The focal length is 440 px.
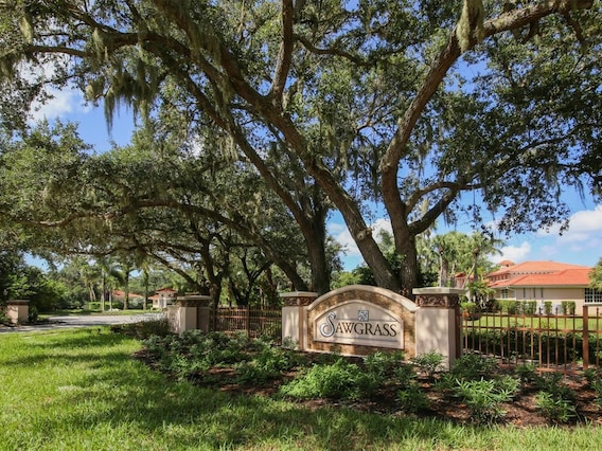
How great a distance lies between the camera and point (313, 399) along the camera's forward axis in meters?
5.92

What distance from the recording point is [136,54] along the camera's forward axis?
32.5ft

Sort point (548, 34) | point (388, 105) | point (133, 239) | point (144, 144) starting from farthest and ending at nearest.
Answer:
point (133, 239)
point (144, 144)
point (388, 105)
point (548, 34)

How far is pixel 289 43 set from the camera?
9.05 m

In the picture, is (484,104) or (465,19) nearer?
(465,19)

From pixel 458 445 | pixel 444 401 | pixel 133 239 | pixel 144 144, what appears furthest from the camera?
pixel 133 239

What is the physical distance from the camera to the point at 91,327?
20.6 m

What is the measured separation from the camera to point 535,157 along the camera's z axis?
1078 centimetres

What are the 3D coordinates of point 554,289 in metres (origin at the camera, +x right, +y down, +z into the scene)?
(20.23, 5.11, 34.76)

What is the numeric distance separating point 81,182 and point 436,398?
34.5 feet

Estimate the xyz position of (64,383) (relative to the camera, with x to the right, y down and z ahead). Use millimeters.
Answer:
(-3693, 2473, 7049)

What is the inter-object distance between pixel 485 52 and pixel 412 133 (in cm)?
266

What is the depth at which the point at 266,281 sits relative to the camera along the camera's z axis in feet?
70.3

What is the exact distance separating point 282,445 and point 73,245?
15.9m

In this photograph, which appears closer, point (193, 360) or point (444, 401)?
point (444, 401)

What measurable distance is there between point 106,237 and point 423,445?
14659 mm

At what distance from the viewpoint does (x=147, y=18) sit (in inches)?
356

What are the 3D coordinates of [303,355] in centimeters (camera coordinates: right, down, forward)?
(6, 260, 891)

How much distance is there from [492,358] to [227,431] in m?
4.67

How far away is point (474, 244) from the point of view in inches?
1464

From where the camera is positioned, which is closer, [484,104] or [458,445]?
[458,445]

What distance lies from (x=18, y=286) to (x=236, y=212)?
2284 centimetres

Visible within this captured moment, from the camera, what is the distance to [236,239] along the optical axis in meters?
18.4
